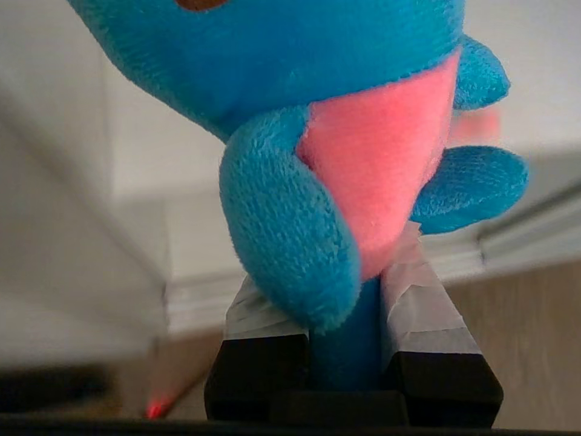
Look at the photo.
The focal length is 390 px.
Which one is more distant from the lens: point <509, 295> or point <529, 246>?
point <509, 295>
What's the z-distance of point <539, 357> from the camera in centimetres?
96.2 cm
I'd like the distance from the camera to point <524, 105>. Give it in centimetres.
52.8 cm
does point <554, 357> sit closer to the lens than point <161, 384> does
no
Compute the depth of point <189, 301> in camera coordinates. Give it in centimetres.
80.1 cm
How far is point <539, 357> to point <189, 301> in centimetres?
86.3 cm
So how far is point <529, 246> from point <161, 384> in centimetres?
80.1 cm
